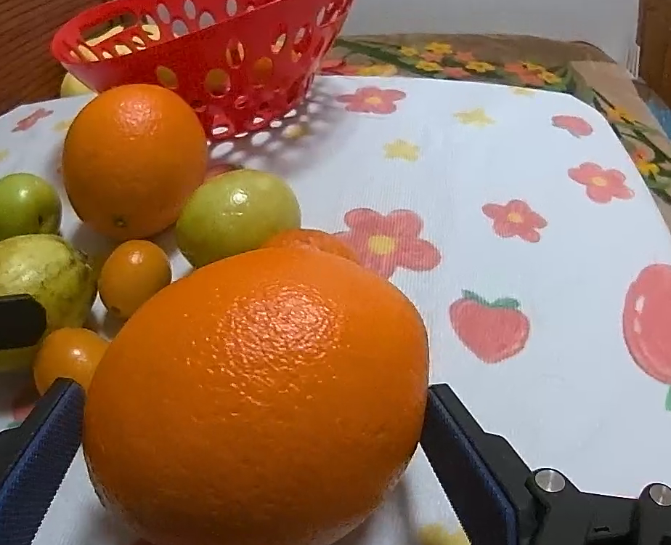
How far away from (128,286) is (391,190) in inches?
5.87

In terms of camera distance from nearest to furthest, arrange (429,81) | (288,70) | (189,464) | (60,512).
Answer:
1. (189,464)
2. (60,512)
3. (288,70)
4. (429,81)

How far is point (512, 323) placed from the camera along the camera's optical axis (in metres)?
0.18

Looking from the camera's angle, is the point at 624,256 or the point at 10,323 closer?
the point at 10,323

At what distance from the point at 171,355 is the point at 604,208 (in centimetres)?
24.5

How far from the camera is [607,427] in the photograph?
13.9 centimetres

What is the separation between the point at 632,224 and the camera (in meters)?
0.21

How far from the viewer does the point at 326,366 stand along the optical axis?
8.7 cm

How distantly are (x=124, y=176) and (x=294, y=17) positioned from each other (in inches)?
5.12

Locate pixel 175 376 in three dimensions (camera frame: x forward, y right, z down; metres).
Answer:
(0.082, -0.031, 0.021)

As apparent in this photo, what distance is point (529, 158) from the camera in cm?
26.6

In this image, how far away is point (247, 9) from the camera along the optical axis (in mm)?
375

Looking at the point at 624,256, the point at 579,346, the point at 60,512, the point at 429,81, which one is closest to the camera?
the point at 60,512

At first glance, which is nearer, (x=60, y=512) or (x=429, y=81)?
(x=60, y=512)

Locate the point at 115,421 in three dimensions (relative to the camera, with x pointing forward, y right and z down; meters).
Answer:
(0.083, -0.045, 0.032)

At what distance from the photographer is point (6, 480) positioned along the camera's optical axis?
0.06m

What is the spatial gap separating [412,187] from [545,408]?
14.4 cm

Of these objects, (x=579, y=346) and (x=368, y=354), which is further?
(x=579, y=346)

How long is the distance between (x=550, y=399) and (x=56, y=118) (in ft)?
1.65

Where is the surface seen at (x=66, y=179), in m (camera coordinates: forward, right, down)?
(0.192, -0.134, -0.047)

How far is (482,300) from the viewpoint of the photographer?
18.7 cm

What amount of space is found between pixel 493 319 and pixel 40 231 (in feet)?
0.78

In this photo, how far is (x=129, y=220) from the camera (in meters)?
0.20
